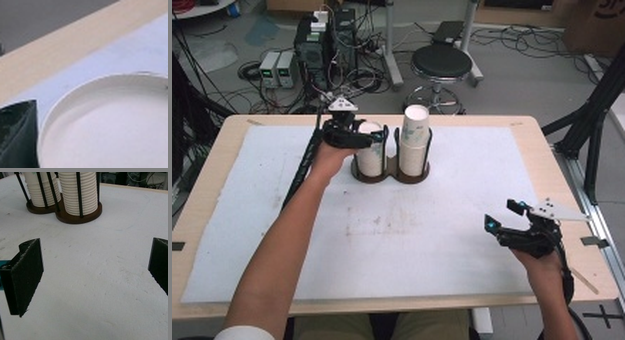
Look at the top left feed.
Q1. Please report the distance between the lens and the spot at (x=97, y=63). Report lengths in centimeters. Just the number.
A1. 34.7

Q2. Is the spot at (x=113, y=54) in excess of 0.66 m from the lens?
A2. No.

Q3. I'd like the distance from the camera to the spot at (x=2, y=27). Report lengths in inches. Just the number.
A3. 61.5

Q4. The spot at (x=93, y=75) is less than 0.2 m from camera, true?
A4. No.

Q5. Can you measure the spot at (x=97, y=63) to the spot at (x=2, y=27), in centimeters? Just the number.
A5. 128.3

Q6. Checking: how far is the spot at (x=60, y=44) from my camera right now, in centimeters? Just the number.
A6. 40.2

